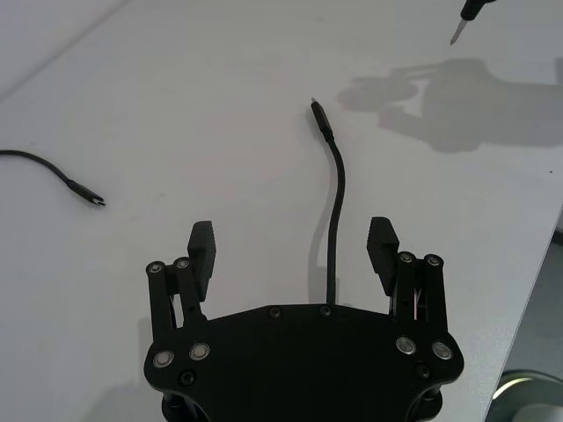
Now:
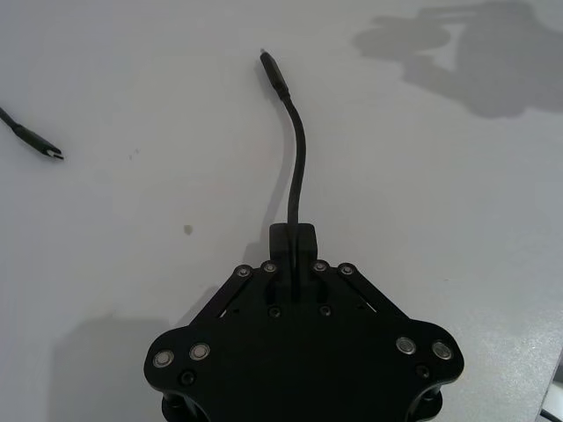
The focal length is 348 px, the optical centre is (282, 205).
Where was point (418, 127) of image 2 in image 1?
[391, 165]
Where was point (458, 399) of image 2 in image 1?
hidden
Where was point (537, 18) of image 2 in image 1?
[490, 70]
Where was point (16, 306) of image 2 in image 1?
[70, 319]
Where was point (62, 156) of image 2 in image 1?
[104, 203]
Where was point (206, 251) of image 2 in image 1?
[218, 271]
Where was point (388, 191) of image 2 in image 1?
[367, 218]
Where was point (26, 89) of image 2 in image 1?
[76, 152]
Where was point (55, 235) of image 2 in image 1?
[100, 264]
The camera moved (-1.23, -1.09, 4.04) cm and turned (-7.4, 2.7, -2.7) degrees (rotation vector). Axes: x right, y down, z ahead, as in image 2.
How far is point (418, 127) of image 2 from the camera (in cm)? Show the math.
Match in image 1: (391, 165)
Lens distortion: small
With the camera's turn undone = (391, 165) rotated by (7.4, -2.7, 2.7) degrees = (378, 124)
Parallax in x = 378 - 418 = -40 px
Pixels from centre = 378 - 282 = 96 px
Depth = (focal length * move right - pixels from centre * move ahead) / parallax = (348 * (-1.23) - 96 * 4.04) / (-40) = (-428.04 - 387.84) / (-40) = -815.88 / (-40) = 20.4 cm
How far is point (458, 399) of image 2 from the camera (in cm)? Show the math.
Match in image 1: hidden, so can't triangulate
Estimated depth: about 14.0 cm
